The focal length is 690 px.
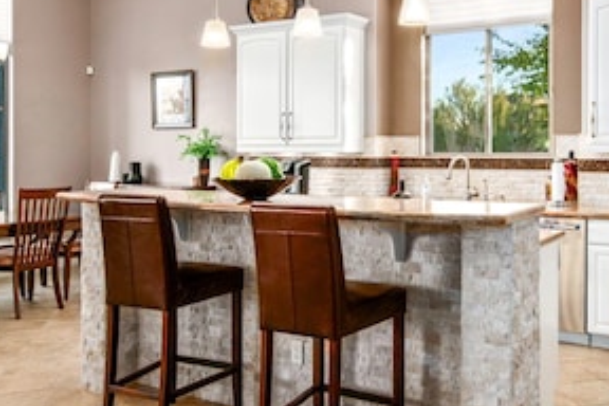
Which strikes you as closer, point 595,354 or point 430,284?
point 430,284

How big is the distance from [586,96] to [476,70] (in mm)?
1176

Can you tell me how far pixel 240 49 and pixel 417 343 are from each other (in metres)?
3.81

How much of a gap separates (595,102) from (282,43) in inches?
104

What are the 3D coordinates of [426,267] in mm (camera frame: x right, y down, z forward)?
(508, 262, 2831)

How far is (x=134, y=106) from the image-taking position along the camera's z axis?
7416 millimetres

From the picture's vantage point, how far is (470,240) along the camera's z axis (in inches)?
98.9

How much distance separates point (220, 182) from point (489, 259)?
1213 millimetres

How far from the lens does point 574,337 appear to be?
440cm

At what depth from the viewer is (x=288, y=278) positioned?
8.29 ft

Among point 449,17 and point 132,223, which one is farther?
point 449,17

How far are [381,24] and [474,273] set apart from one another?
11.8 feet

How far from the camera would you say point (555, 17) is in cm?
495

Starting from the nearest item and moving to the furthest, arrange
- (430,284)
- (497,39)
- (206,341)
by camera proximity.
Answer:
(430,284), (206,341), (497,39)

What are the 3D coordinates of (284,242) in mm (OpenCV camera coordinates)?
(-63, 135, 2499)

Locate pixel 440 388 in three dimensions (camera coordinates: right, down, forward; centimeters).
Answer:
(57, 75, 285)

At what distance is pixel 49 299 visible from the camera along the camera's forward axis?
20.2 feet

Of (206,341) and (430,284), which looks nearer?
(430,284)

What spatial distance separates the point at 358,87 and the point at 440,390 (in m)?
3.26

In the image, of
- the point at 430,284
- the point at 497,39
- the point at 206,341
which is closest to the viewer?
the point at 430,284

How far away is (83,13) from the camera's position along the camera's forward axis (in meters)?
7.63

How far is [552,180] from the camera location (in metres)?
4.71

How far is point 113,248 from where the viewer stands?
305cm
